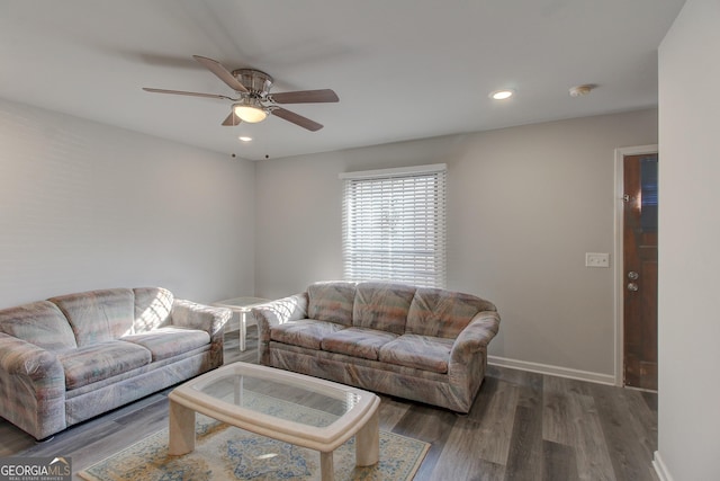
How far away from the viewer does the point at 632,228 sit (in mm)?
3070

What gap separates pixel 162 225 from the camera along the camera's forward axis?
4.04 metres

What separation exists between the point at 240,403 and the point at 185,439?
48 cm

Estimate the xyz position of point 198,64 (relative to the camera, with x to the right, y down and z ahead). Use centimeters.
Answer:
(-106, -116, 224)

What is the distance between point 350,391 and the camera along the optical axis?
7.18 ft

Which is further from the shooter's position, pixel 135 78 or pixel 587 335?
pixel 587 335

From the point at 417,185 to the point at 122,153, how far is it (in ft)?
10.7

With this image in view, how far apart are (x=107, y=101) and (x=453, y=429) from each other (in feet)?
12.6

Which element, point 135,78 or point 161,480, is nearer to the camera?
point 161,480

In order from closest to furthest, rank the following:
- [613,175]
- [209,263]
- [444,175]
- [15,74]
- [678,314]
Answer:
[678,314], [15,74], [613,175], [444,175], [209,263]

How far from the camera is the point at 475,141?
3705 millimetres

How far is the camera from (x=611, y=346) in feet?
10.4

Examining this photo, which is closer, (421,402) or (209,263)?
(421,402)

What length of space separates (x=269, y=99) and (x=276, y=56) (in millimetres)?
286

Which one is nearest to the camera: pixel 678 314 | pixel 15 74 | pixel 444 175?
pixel 678 314

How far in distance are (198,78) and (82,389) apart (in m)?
2.40

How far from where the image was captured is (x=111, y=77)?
7.99 feet

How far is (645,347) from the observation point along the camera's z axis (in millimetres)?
3045

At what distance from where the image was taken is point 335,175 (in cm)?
457

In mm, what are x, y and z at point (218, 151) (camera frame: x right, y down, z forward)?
(-1929, -1214, 4648)

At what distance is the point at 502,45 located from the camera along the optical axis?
2.02 metres

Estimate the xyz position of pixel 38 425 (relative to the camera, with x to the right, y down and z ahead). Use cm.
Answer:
(-210, 121, 223)

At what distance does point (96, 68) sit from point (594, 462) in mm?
4126
